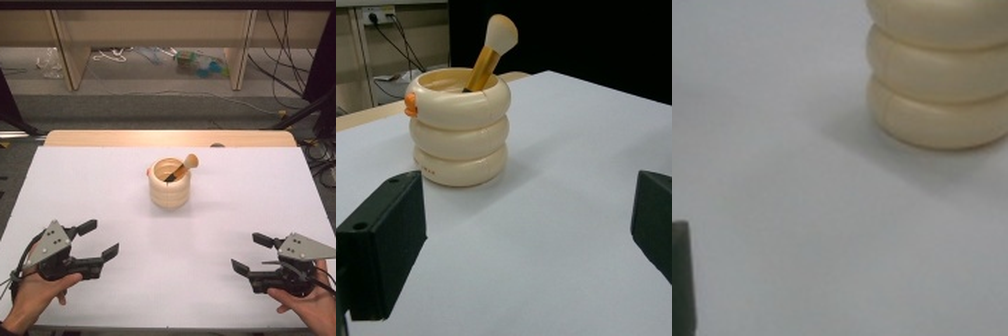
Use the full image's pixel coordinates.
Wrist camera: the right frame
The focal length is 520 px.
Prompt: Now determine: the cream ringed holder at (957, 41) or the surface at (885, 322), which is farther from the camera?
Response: the cream ringed holder at (957, 41)

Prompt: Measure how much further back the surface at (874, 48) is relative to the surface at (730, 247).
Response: about 56 mm

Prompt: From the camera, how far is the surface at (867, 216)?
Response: about 282 mm

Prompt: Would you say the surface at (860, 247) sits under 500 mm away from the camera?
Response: yes

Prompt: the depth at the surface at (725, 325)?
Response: about 225 mm

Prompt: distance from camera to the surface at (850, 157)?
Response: about 327 mm

